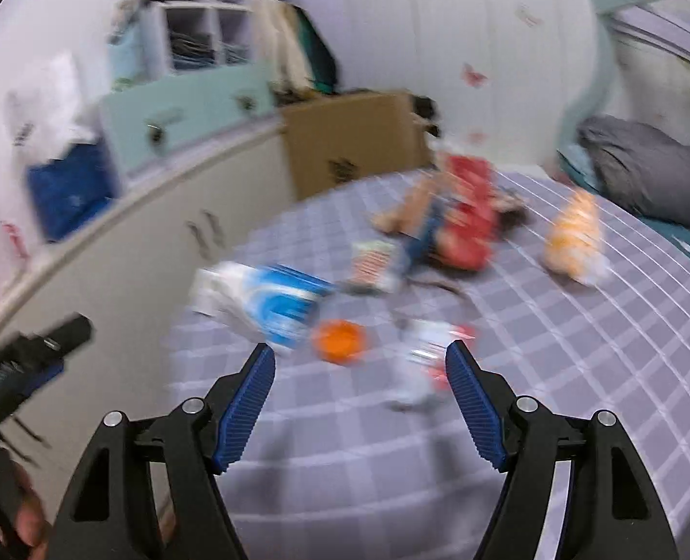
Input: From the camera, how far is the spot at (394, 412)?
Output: The depth is 0.162 meters.
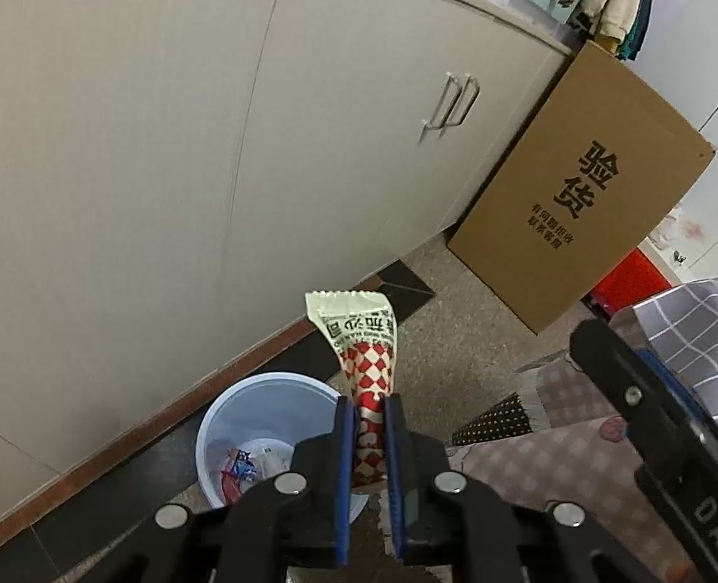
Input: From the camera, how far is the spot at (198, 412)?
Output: The depth is 0.714 meters.
